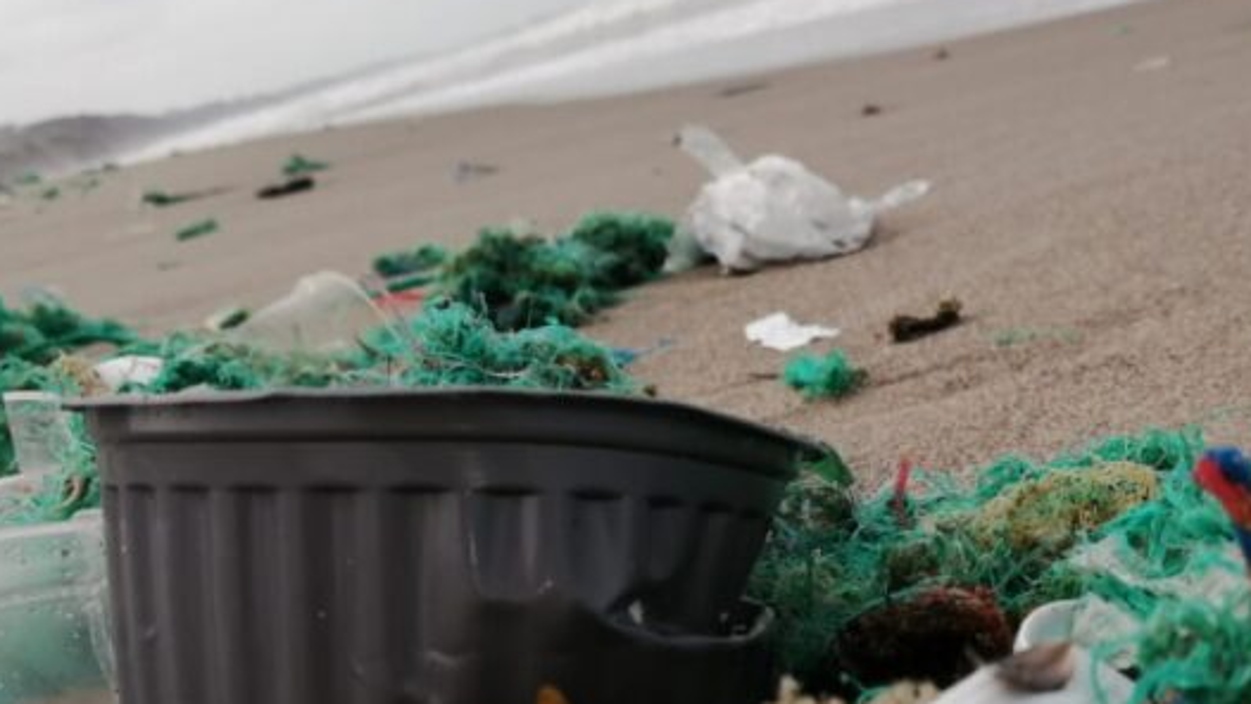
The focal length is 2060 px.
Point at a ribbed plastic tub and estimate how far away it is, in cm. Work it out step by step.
Pixel: (422, 583)
Edges: (115, 612), (757, 548)
Size in pixels = sqrt((757 - 115)**2 + (612 - 548)**2) = 645 px
Actual size ~ 9.6 cm
Distance = focal length * actual size / size in pixels = 2060 * 9.6 / 645 = 30.7 cm
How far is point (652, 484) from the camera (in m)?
0.306
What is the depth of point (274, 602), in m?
0.310
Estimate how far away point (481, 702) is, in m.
0.307
